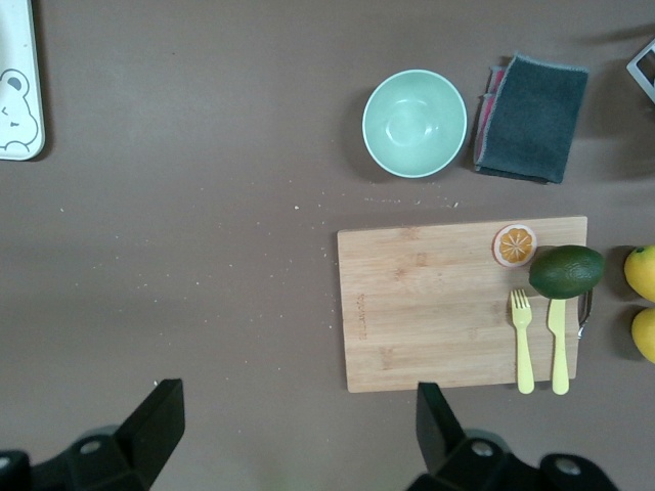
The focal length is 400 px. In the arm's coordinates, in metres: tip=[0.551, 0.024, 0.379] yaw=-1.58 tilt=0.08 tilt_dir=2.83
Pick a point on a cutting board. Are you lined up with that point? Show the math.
Cutting board: pixel (426, 288)
Going straight down, the gripper lands at: (325, 237)
Error right in the image: about 0.135 m
Error up in the image: about -0.070 m
Image right, in the arm's axes = (cos(yaw), sin(yaw)) = (cos(-1.58), sin(-1.58)) = (-0.009, -1.000)
Image up, in the arm's axes = (-sin(yaw), cos(yaw)) = (1.000, -0.009)
Move = error right * image right + error up * image up = 0.135 * (-0.009, -1.000) + (-0.070) * (1.000, -0.009) = (-0.071, -0.134) m
Goal = tip + move = (0.551, 0.024) + (-0.071, -0.134) = (0.480, -0.110) m
Distance to move = sqrt((-0.071)^2 + (-0.134)^2) = 0.152 m
Lined up (within 0.02 m)? 0.152 >= 0.02, so no
